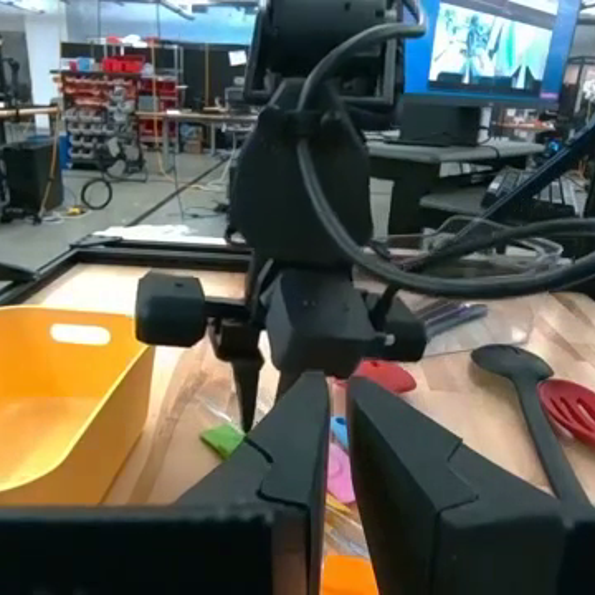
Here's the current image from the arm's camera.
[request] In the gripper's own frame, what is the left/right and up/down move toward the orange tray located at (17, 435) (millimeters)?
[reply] Left: 210 mm; down: 169 mm
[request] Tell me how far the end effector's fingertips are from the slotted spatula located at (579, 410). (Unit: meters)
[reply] 0.411 m
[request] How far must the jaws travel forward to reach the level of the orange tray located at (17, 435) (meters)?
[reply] 0.235 m
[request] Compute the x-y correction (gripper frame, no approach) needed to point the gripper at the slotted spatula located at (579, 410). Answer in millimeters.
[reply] Right: 230 mm; down: 180 mm
